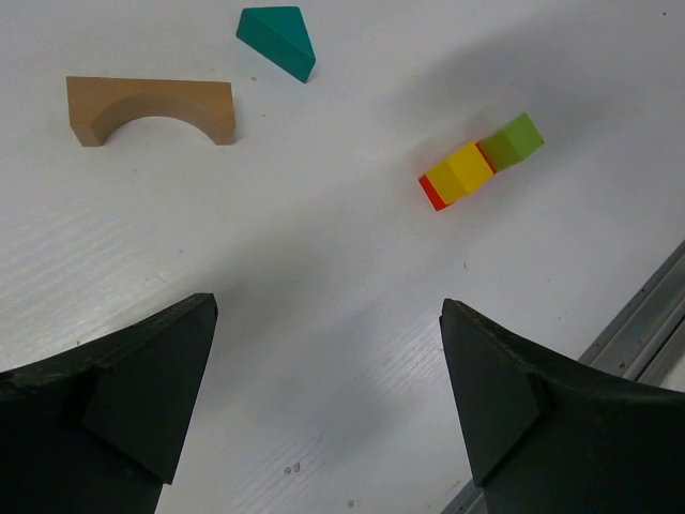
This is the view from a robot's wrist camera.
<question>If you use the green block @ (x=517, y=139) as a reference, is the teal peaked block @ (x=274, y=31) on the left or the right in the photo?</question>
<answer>left</answer>
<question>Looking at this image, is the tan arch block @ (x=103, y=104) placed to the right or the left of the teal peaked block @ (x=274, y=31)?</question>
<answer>left</answer>
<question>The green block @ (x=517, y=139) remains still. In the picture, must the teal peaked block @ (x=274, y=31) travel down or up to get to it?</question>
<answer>down</answer>
